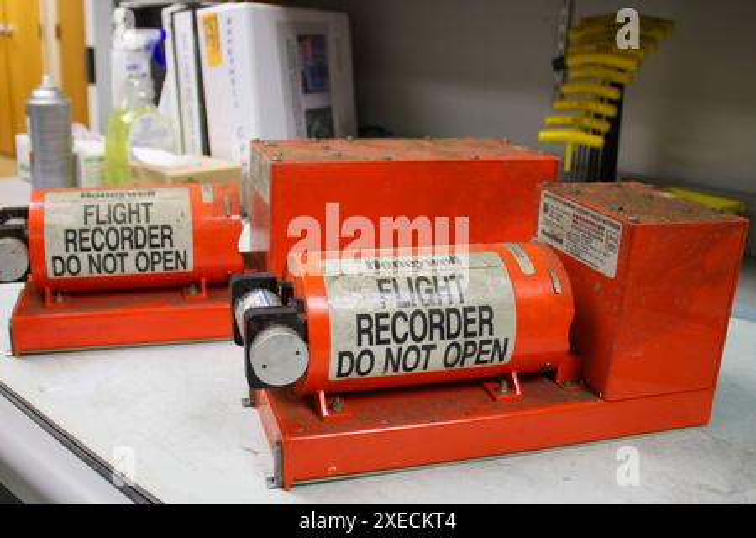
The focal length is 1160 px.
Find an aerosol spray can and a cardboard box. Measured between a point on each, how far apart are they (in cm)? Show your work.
Aerosol spray can: at (51, 137), depth ≈ 149.2 cm
Cardboard box: at (189, 174), depth ≈ 143.0 cm
Gap across the image ≈ 19.5 cm
Depth gap = 149.2 − 143.0 = 6.2 cm
Total distance = √(gap across the image² + depth gap²) = √(19.5² + 6.2²) = 20.5 cm
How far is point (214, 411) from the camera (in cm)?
96.2
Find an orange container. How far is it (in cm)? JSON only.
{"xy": [432, 315], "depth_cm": 90.2}
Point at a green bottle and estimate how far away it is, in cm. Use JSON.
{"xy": [135, 130], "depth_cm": 150.4}
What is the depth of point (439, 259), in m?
0.927
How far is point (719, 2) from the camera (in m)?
1.297
